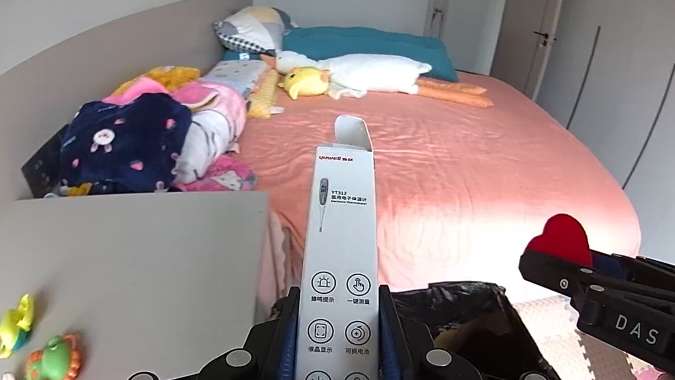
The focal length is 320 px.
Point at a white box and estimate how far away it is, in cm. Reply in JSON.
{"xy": [337, 311], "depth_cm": 10.1}
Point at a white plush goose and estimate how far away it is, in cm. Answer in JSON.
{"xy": [365, 74], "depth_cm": 137.3}
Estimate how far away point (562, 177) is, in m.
1.01
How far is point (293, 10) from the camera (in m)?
2.26
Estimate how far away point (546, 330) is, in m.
1.04
